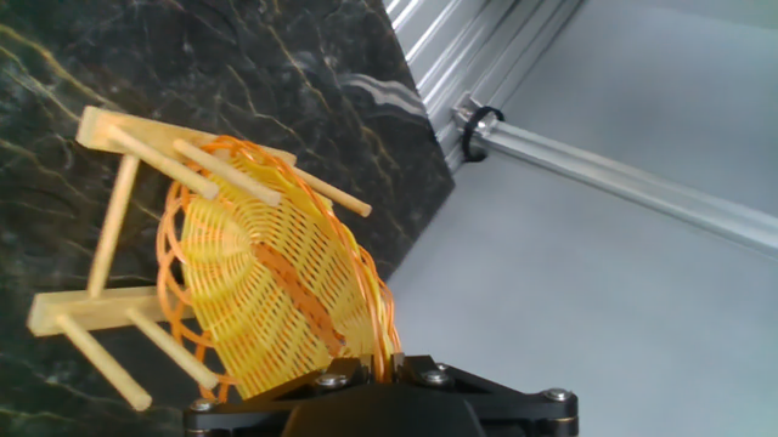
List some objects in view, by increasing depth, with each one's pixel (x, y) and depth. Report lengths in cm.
wooden dish rack: [164, 147], 31.7 cm
metal aluminum frame: [756, 230], 48.6 cm
metal aluminum frame: [451, 47], 58.4 cm

